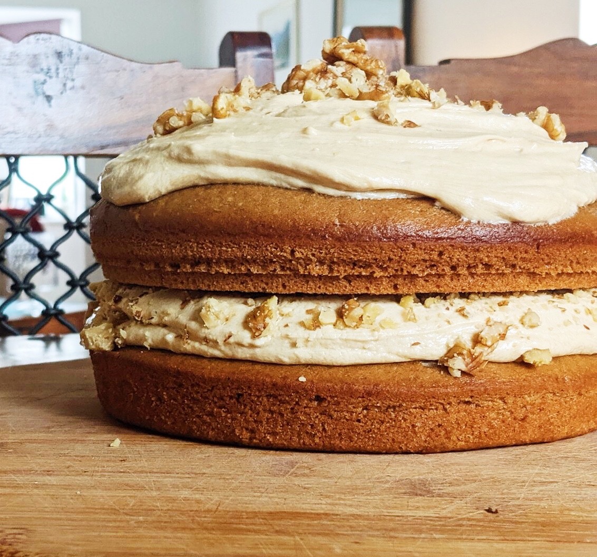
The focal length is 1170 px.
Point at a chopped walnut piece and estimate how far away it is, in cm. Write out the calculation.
Pixel: (474, 351)
Opposite edges: (448, 369), (507, 326)
Apparent size = √((507 − 448)² + (369 − 326)²) = 73 px
Real size ≈ 2.4 cm
Distance = focal length × real size ÷ apparent size = 1170 × 2.4 ÷ 73 = 38.5 cm
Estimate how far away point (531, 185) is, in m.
0.39
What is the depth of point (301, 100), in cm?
41.5
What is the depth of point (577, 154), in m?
0.41
